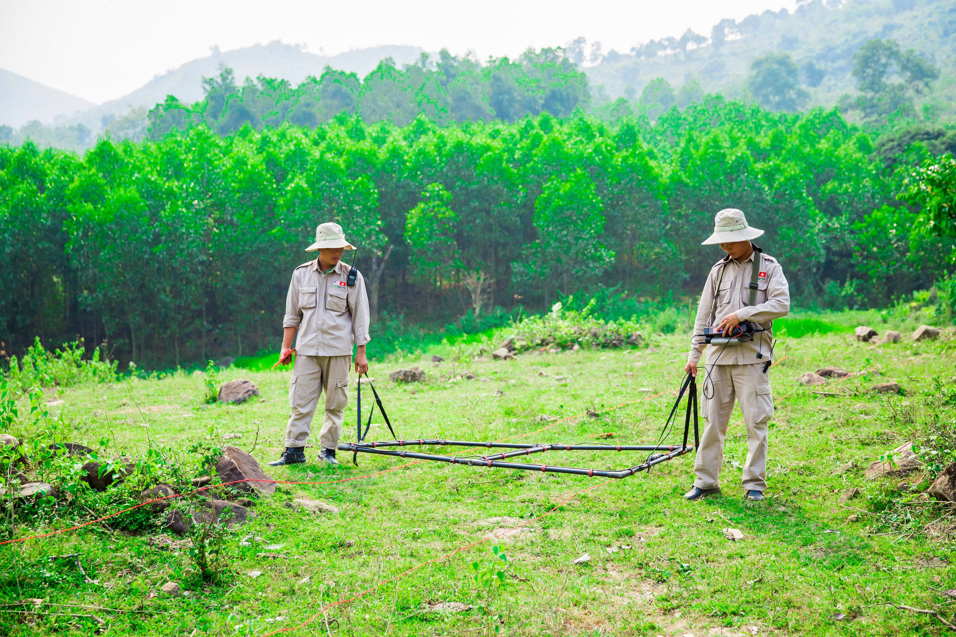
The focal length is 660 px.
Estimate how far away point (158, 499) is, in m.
4.18
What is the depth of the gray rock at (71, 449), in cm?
476.2
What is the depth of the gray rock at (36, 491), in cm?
401.6
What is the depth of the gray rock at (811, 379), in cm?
829.7
